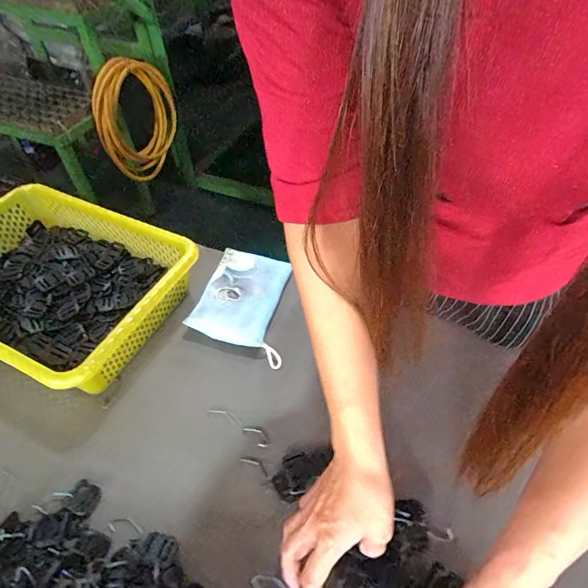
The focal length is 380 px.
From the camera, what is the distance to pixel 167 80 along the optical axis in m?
1.474

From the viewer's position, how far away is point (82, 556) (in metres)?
0.383

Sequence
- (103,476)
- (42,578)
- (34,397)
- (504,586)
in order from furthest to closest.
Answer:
(34,397)
(103,476)
(42,578)
(504,586)

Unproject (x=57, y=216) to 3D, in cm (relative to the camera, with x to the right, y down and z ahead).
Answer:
(-41.4, -13.5, 66.5)

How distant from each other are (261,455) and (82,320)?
316 mm

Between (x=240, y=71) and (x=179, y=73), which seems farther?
(x=240, y=71)

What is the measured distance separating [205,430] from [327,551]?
0.703 ft

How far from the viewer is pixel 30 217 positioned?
0.661 meters

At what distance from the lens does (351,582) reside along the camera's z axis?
1.217 feet

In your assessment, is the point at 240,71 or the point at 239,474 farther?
the point at 240,71

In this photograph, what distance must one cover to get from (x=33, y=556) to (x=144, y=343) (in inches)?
10.13

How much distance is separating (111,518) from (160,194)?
1479 mm

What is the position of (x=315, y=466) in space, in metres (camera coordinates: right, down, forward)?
(0.025, 0.199, 0.440)

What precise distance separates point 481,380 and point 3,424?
0.622 meters

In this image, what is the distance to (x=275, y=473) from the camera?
44.0cm

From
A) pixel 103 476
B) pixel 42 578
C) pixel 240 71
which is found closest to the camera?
pixel 42 578

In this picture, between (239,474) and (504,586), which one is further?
(239,474)

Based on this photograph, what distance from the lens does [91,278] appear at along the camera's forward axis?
0.582 metres

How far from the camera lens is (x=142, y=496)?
1.402ft

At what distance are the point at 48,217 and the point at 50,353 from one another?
0.949ft

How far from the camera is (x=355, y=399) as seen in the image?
32.6 cm

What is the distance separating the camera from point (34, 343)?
512mm

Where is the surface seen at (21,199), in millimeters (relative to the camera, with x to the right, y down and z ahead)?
(-458, -159, 639)
